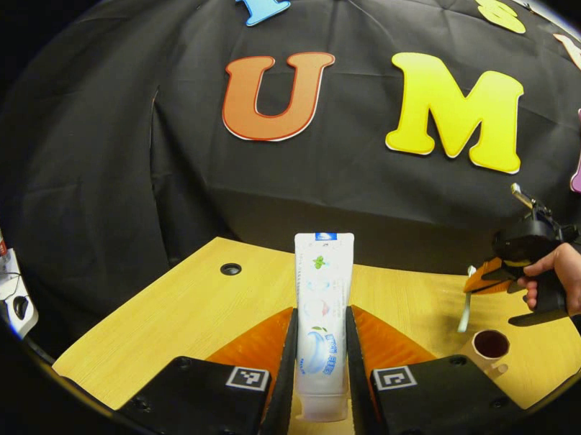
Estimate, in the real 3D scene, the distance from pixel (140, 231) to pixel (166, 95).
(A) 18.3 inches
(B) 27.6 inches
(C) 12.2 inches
(A) 18.3 inches
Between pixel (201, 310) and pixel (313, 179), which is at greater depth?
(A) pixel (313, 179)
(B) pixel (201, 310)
(A) pixel (313, 179)
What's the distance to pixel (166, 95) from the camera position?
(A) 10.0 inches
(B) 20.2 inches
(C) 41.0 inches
(B) 20.2 inches
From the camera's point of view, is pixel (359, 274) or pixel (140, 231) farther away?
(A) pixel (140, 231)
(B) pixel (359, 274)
(A) pixel (140, 231)
